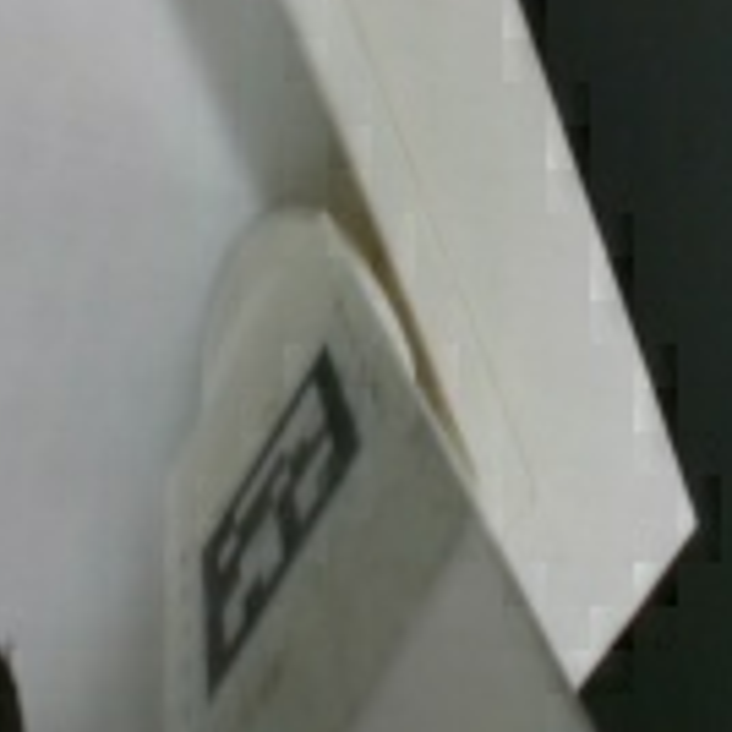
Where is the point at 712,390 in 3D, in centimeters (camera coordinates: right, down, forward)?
(6.8, 0.3, 17.3)

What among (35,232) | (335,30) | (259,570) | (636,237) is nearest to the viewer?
(259,570)

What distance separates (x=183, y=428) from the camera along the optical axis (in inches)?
5.96

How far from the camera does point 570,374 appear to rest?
0.447ft

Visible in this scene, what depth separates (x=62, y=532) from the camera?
0.15 metres

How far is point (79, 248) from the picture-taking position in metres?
0.14

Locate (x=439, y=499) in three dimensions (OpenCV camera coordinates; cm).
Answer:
(0.6, 0.6, 6.9)

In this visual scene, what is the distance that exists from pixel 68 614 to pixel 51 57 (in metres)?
0.06

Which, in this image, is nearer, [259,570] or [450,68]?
[259,570]

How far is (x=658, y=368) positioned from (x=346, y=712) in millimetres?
121

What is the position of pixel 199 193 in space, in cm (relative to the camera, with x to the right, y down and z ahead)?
(-2.8, -1.7, 14.6)

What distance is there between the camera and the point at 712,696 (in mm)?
184

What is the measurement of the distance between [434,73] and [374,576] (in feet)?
0.21

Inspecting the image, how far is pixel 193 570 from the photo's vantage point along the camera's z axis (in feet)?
0.33

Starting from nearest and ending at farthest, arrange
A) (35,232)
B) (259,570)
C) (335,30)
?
(259,570), (335,30), (35,232)

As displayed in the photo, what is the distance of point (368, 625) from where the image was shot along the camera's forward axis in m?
0.07

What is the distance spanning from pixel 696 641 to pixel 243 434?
113 mm

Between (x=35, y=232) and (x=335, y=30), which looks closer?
(x=335, y=30)

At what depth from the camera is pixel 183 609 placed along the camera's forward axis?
9.9 centimetres

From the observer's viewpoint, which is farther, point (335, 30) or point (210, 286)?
point (210, 286)

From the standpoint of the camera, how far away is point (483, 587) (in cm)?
6.3

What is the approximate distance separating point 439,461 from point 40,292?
0.311 ft
